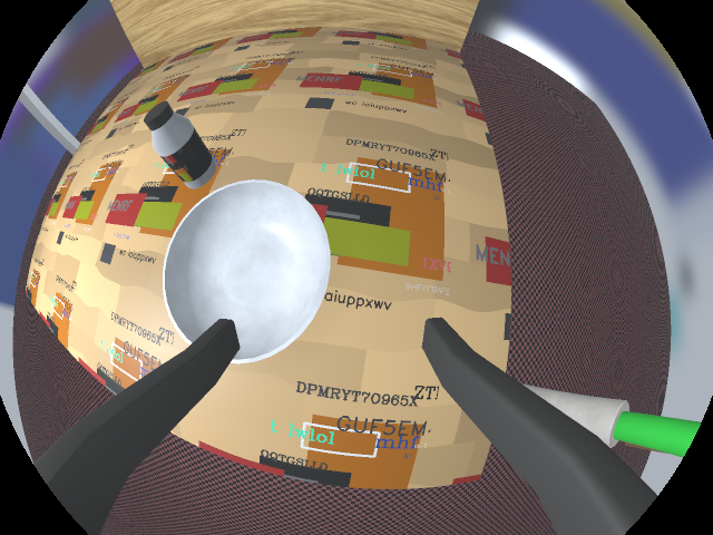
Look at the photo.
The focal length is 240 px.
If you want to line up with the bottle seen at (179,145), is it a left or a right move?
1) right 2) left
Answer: 2
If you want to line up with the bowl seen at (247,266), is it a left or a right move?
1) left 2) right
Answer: 1
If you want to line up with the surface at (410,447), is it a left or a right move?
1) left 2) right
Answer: 2
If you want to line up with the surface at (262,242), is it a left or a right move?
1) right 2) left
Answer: 2
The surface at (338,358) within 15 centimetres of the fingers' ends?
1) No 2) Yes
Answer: 2
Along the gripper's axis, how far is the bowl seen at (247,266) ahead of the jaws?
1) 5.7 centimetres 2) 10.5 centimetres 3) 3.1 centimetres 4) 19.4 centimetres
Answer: 2
